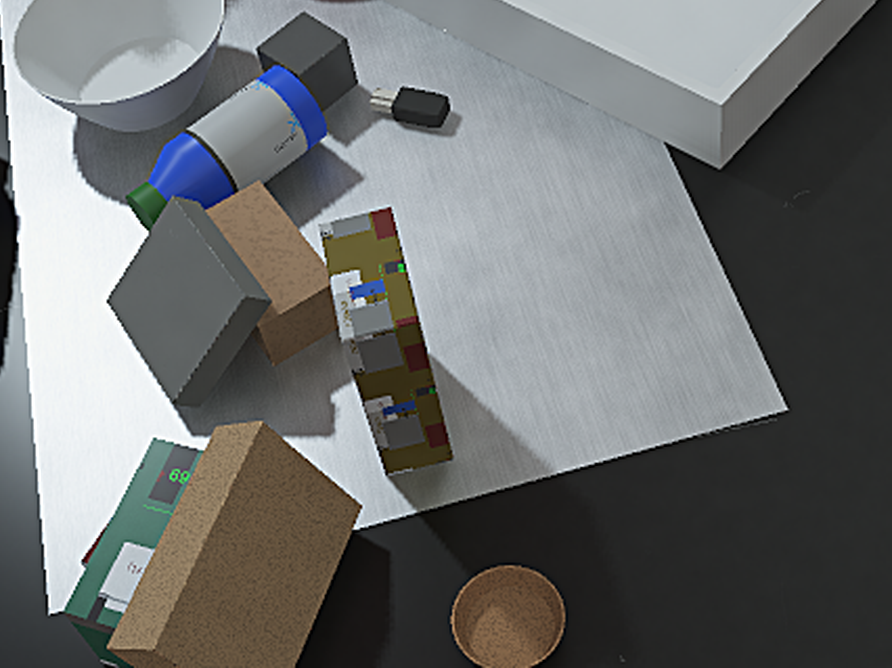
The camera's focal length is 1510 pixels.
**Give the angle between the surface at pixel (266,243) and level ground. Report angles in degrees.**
about 0°

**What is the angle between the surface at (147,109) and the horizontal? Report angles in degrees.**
about 63°

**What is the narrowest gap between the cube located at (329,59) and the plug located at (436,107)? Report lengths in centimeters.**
about 2 cm

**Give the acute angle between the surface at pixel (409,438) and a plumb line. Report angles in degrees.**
about 0°

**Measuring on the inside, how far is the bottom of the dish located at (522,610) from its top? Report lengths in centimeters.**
about 1 cm

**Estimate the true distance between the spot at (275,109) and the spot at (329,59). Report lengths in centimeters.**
about 6 cm

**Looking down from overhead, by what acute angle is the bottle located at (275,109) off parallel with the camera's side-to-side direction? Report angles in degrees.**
about 42°

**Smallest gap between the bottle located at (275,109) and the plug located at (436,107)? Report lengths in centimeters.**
about 4 cm

